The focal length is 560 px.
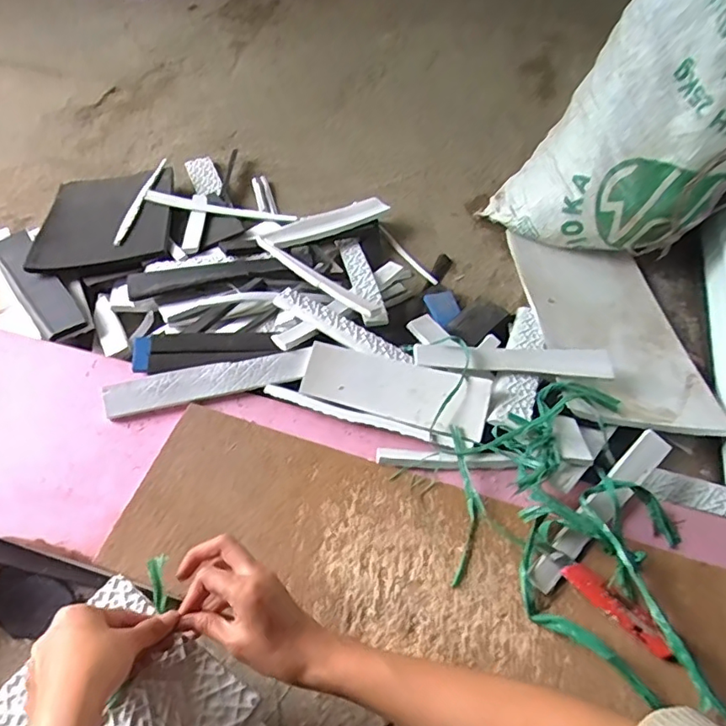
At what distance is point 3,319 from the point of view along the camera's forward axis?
0.88m

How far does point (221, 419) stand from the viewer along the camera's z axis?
73.5cm

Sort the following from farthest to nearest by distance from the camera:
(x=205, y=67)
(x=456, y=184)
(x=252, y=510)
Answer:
(x=205, y=67), (x=456, y=184), (x=252, y=510)

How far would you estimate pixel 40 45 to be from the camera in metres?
1.49

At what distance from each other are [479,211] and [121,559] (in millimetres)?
889

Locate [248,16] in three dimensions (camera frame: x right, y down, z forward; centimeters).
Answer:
(-34.6, -104.3, 167.4)

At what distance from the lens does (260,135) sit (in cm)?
128.7

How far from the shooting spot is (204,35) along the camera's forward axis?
5.160ft

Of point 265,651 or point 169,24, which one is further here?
point 169,24

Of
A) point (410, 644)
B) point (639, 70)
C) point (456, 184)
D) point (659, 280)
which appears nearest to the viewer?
point (410, 644)

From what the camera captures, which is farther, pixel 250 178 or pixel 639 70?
pixel 250 178

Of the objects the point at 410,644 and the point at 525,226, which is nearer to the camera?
the point at 410,644

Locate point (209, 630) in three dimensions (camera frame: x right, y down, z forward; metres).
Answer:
(-0.114, 0.199, 0.414)

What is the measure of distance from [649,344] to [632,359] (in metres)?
0.03

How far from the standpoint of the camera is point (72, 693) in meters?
0.30

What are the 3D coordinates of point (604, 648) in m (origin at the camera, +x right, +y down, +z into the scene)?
(0.239, 0.282, 0.551)

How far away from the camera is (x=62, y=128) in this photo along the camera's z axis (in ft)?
4.03

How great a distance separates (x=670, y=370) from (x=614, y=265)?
217mm

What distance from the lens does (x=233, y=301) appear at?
0.85m

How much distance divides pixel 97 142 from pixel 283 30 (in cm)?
73.8

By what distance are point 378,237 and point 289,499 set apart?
57.5cm

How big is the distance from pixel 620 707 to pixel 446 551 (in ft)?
0.71

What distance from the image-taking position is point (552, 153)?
3.370ft
